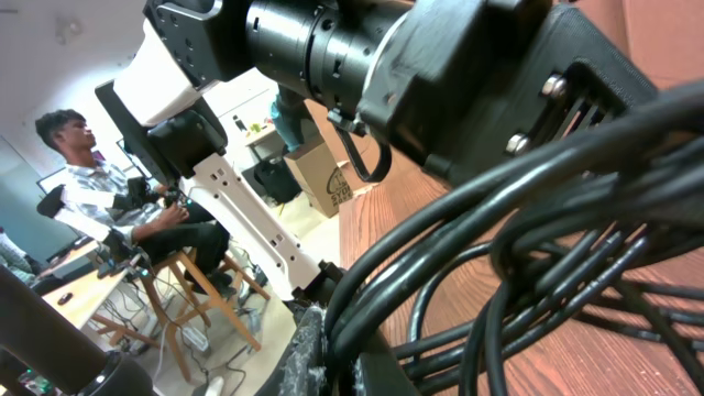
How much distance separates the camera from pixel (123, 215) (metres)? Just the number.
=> 1.66
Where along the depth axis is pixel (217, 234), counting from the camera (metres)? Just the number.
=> 1.96
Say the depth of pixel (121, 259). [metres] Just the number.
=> 1.61
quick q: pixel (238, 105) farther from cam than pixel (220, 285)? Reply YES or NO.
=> YES
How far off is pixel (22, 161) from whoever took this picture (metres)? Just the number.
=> 3.68
